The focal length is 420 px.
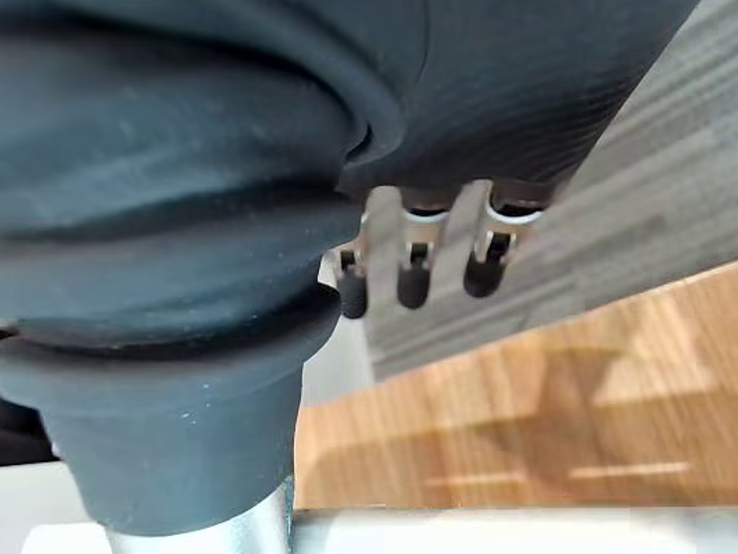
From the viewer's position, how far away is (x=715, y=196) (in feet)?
1.493

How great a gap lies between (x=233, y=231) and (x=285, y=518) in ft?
0.217

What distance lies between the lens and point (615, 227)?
1.694ft

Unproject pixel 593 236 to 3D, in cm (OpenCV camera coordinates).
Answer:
(28.4, -5.0, 53.1)

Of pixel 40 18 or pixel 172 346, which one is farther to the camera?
pixel 172 346

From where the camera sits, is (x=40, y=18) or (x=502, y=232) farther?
(x=502, y=232)

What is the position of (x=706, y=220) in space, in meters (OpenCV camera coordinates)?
(0.368, -0.061, 0.456)

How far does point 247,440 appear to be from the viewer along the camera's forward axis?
70mm

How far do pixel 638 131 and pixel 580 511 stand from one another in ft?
1.849

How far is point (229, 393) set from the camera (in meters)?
0.060

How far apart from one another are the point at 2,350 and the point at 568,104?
95 mm

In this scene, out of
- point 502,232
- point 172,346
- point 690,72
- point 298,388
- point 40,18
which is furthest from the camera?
point 690,72

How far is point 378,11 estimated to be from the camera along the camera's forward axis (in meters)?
0.045

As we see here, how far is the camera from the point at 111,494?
6.6cm

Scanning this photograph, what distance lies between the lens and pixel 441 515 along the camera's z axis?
0.328 ft

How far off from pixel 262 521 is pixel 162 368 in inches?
1.65

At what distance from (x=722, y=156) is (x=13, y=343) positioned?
60.3 cm

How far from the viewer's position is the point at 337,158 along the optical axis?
2.23 inches

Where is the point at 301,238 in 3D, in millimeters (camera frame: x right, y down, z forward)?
(-9, -5, 55)

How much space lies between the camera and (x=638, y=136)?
20.27 inches

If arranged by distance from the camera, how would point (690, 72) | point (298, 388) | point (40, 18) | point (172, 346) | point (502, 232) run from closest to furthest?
point (40, 18)
point (172, 346)
point (298, 388)
point (502, 232)
point (690, 72)

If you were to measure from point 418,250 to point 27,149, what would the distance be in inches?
6.07

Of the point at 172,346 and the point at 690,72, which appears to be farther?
the point at 690,72
